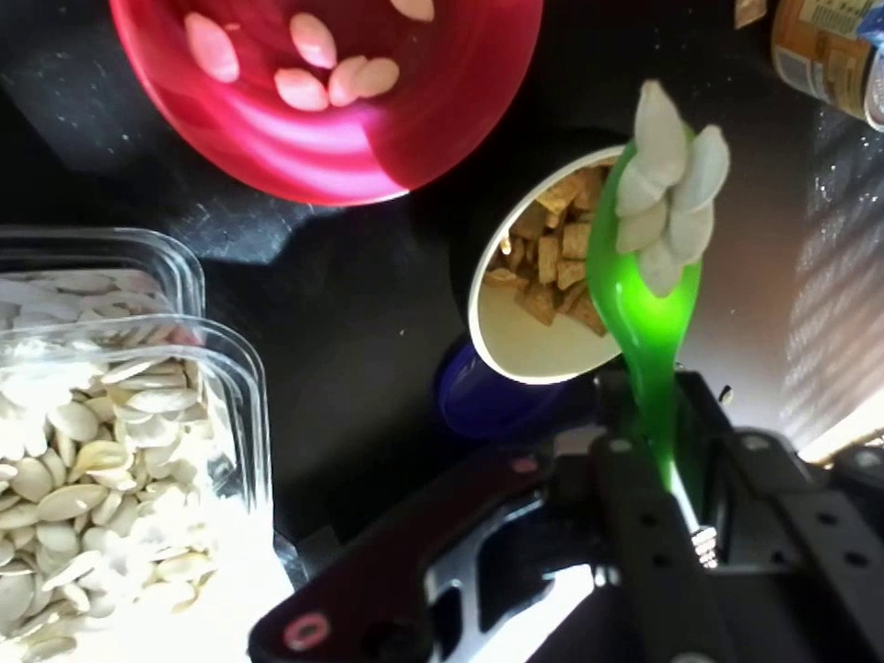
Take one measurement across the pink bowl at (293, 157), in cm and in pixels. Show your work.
Physical span ≈ 10.8 cm
Edges: (153, 103), (510, 103)
Apparent span = 510 − 153 = 357 px
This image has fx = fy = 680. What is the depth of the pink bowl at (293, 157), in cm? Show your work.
Depth = focal length × physical span / apparent span = 680 × 10.8 / 357 = 20.6 cm
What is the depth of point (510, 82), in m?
0.229
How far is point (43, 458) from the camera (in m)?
0.239
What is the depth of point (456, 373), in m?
0.371
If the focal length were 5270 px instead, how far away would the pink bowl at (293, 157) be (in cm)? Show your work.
Depth = focal length × physical span / apparent span = 5270 × 10.8 / 357 = 159.4 cm
